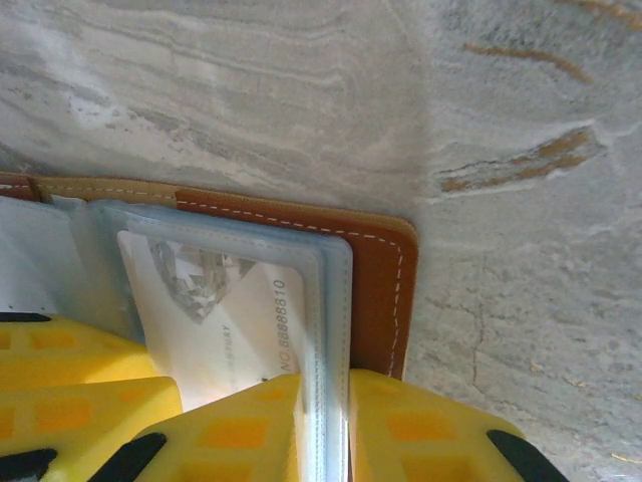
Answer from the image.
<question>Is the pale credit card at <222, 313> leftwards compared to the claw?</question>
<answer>Yes.</answer>
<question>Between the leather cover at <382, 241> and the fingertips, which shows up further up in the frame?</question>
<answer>The leather cover at <382, 241>.</answer>
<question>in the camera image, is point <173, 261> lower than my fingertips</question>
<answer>No.</answer>
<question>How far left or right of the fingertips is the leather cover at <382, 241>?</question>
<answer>Right: 1.1 centimetres.</answer>
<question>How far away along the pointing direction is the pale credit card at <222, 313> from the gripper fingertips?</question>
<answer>0.9 centimetres.</answer>
